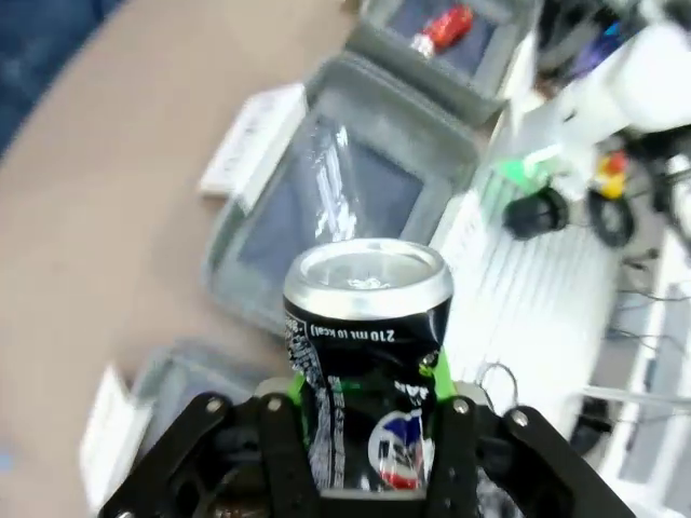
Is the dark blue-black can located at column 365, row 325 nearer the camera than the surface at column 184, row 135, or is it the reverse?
The dark blue-black can located at column 365, row 325
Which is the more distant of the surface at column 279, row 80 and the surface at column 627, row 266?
The surface at column 627, row 266
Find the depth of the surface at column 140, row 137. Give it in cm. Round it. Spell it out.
Forty-three centimetres
